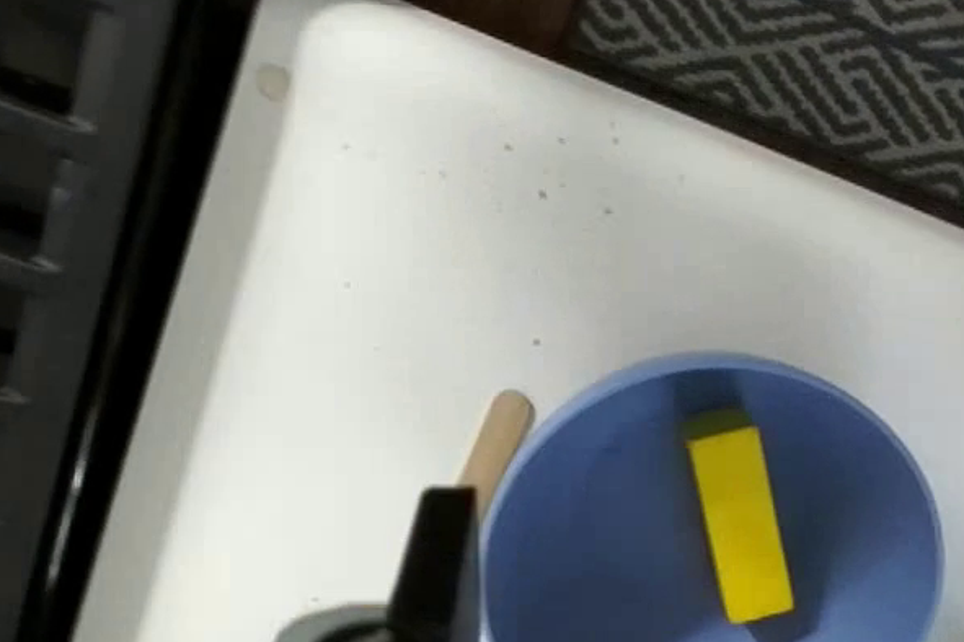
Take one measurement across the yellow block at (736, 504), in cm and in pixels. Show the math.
Physical size ≈ 8.6 cm
Edges: (715, 411), (763, 620)
Size in the image = √((763 - 715)² + (620 - 411)²) = 214 px
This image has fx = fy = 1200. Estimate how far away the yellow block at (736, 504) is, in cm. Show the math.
Distance = focal length · physical size / size in the image = 1200 · 8.6 / 214 = 48.2 cm
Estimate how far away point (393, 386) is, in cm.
47.6
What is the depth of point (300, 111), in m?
0.441
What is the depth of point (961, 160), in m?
1.374
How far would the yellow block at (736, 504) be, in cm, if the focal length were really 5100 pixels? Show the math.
Distance = focal length · physical size / size in the image = 5100 · 8.6 / 214 = 205.0 cm
